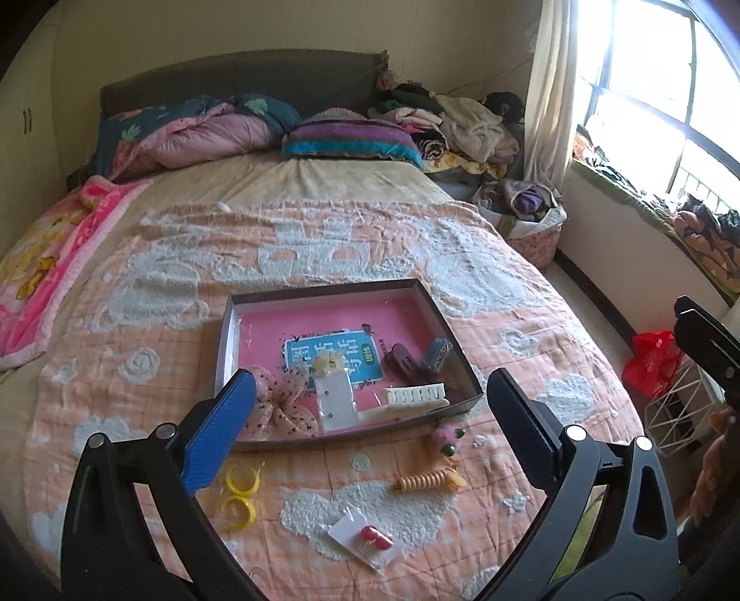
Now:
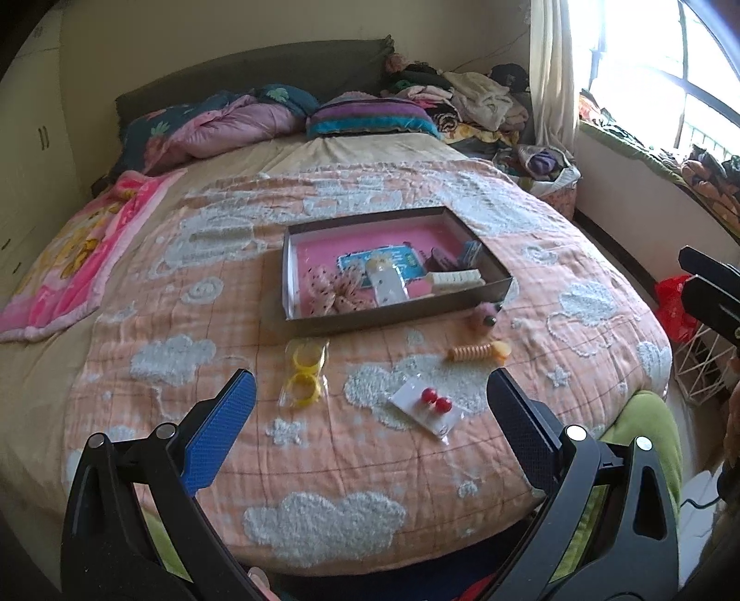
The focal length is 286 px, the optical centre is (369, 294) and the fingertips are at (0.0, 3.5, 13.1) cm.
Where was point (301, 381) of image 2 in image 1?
[235, 504]
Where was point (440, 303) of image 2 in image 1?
[393, 427]
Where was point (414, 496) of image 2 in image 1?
out of view
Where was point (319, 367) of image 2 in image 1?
[253, 491]
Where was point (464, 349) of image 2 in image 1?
[414, 480]
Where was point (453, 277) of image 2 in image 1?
[413, 395]
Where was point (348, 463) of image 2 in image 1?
[284, 584]
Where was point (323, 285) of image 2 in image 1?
[260, 393]
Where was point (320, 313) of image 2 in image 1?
[254, 432]
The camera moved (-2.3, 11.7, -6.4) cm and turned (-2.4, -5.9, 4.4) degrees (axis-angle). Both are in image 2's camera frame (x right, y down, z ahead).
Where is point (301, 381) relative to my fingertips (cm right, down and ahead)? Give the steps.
In image 1: (235, 504)
Lens distortion: too large to triangulate
Depth by eye ≈ 28.9 cm
Right of the camera ≈ -7.2 cm
Down from the camera ≈ 9.3 cm
Offset = (right, down, depth) − fingertips = (-7.2, 9.3, 28.9) − (0.0, 3.5, 13.1) = (-7.2, 5.8, 15.8) cm
Would the fingertips close on that exact spot? no
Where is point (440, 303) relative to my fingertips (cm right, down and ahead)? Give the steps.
In image 1: (393, 427)
Lens distortion: too large to triangulate
Depth by eye ≈ 34.7 cm
Right of the camera ≈ 8.9 cm
Down from the camera ≈ 1.1 cm
Offset = (right, down, depth) − fingertips = (8.9, 1.1, 34.7) − (0.0, 3.5, 13.1) = (8.9, -2.4, 21.6) cm
Would the fingertips close on that exact spot? no
